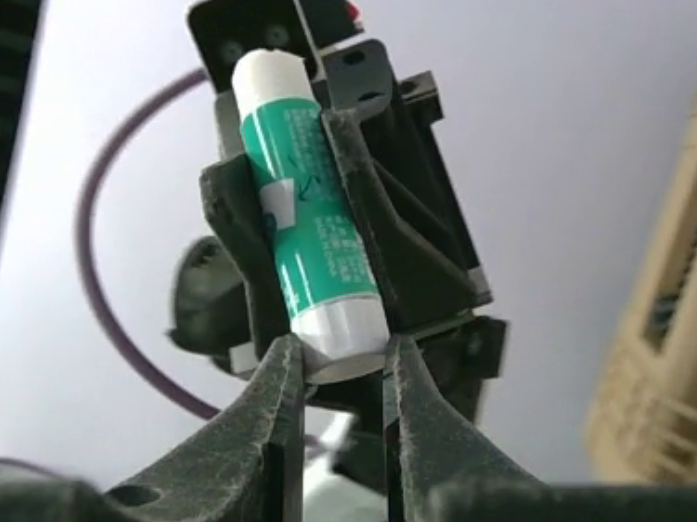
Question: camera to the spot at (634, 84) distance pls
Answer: 0.725 m

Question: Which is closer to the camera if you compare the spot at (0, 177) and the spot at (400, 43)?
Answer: the spot at (400, 43)

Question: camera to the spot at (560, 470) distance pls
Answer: 0.802 m

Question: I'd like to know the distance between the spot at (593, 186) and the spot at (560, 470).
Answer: 0.317 m

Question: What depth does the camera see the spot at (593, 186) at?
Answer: 0.749 m

